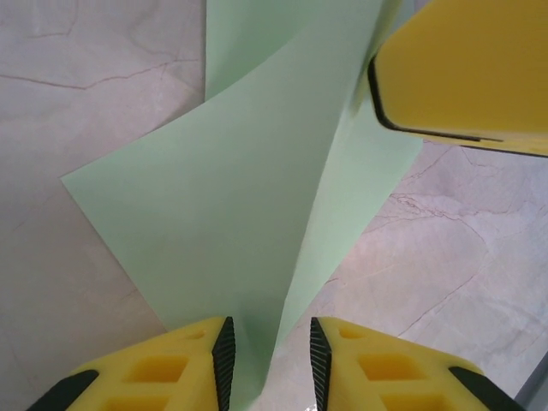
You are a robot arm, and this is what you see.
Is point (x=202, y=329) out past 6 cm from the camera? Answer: Yes
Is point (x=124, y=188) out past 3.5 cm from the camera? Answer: Yes
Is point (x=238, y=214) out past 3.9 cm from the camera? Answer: Yes
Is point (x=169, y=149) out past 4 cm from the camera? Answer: Yes
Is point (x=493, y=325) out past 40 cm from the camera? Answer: No
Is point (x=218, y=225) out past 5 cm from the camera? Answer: Yes
